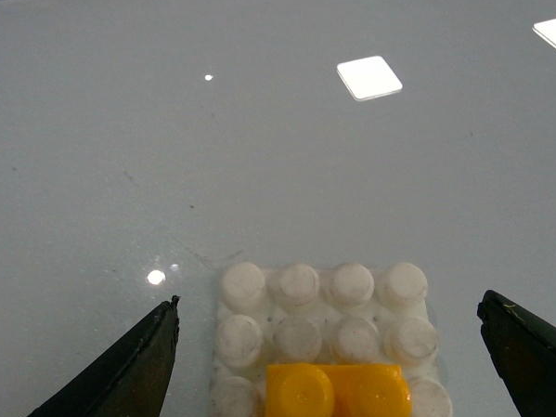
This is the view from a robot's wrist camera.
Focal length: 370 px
between the point at column 372, row 46 and the yellow block at pixel column 332, row 397 which is further from camera
=> point at column 372, row 46
Can you tell me whether the point at column 319, row 395 or the point at column 19, row 274 is closer to the camera?
=> point at column 319, row 395
Compute the depth of the point at column 188, row 283 in camera coordinates. Give it in mm.
=> 244
Need the closer of the point at column 333, row 289 and the point at column 376, row 236 to the camera.
=> point at column 333, row 289
Estimate depth: the point at column 320, row 309. Give it in mm.
=> 202
How far apart are the point at column 376, row 236 and the yellow block at pixel column 332, row 397 in real space, point to point in mm?
=> 136
How much is the distance from the point at column 372, row 46 to the point at column 188, row 283 in mm?
=> 314
Please give distance of the point at column 19, row 274 from the point at column 320, row 309. Give it in mm.
=> 203
